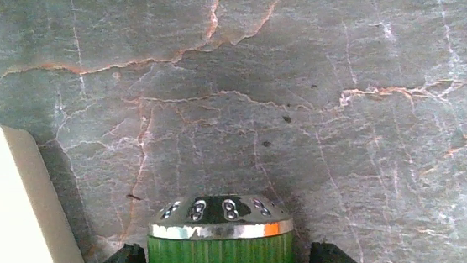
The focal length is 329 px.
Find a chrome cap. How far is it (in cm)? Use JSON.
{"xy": [218, 218], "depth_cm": 8.2}
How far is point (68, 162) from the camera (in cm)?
11.7
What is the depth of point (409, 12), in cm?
10.7
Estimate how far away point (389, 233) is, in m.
0.101
